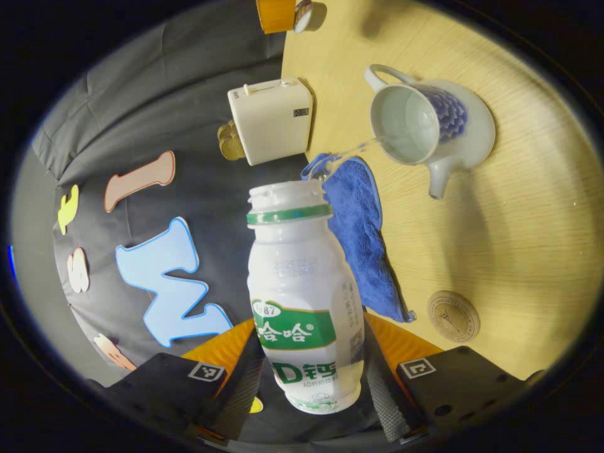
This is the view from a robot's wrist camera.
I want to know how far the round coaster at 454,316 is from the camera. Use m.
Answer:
0.187 metres
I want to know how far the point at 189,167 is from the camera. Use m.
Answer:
0.392 metres
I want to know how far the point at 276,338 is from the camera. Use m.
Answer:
0.083 metres
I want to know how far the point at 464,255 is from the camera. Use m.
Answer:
0.160 metres
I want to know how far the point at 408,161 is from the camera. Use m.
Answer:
0.096 metres
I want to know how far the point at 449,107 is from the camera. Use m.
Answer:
0.057 metres
